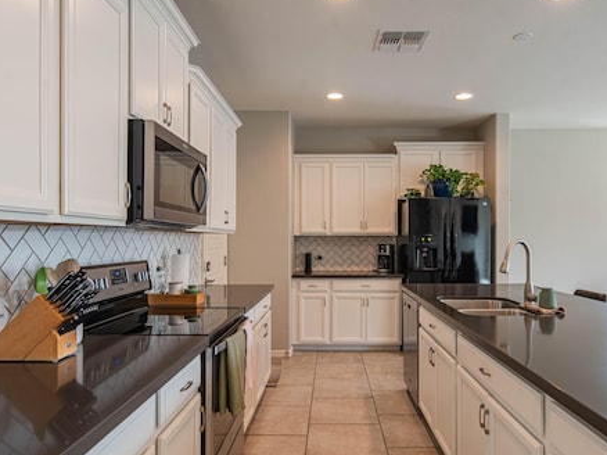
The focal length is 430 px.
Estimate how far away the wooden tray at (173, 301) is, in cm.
233.4
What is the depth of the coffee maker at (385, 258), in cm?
541.4
